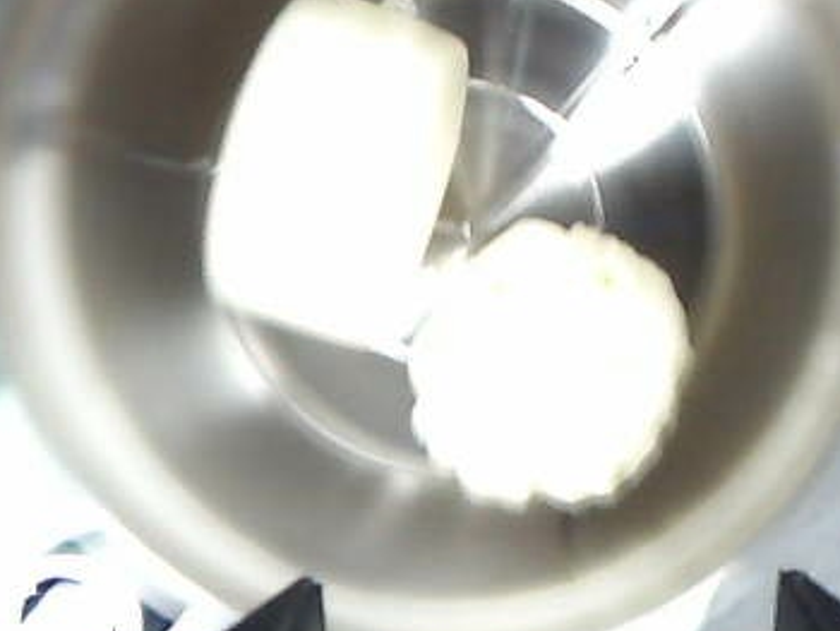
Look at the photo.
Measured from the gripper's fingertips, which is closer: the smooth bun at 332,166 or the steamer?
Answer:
The steamer
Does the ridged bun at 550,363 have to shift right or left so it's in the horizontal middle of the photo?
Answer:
Left
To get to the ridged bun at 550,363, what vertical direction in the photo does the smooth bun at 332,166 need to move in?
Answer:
Down
